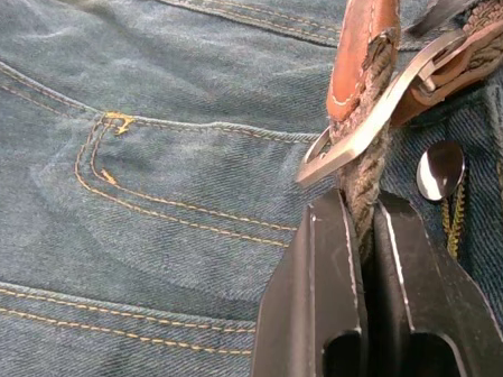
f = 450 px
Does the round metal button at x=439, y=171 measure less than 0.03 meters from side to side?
Yep
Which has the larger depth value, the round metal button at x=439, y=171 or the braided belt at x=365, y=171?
The round metal button
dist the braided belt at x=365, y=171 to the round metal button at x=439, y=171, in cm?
4.1 centimeters
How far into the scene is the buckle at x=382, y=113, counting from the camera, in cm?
8.6 centimeters
